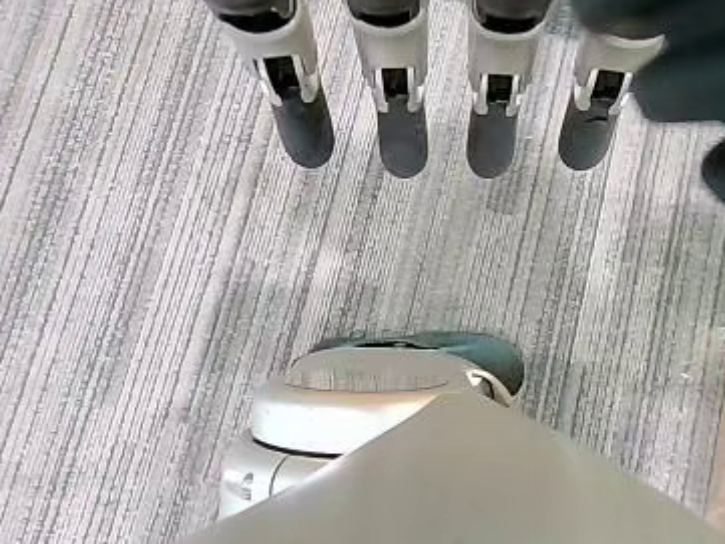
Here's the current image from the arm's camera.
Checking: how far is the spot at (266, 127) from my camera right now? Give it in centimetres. 51.8 centimetres
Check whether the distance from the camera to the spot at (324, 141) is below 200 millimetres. yes
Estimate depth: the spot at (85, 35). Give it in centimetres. 53.0 centimetres
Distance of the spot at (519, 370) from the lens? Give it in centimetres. 48.0 centimetres
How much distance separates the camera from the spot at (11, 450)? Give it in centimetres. 50.3 centimetres
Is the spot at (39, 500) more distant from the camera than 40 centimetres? yes
